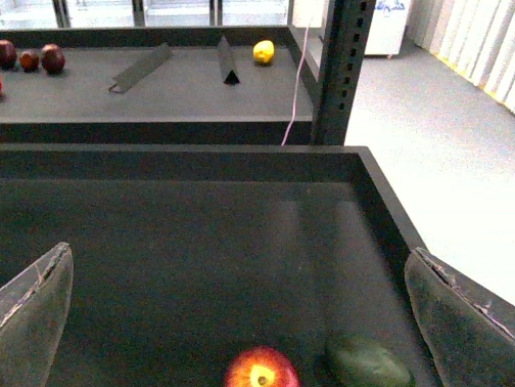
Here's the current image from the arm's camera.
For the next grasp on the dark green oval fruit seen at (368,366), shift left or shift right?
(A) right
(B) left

A

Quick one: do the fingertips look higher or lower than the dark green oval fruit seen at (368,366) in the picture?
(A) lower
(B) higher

B

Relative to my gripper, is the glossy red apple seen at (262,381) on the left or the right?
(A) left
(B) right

B

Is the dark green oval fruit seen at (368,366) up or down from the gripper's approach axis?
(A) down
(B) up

A

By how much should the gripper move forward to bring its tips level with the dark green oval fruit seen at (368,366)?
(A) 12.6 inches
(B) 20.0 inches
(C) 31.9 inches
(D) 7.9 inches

D

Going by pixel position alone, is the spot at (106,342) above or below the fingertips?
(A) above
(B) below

B

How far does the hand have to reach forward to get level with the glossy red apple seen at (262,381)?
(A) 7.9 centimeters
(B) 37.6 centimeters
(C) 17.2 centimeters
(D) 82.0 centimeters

C

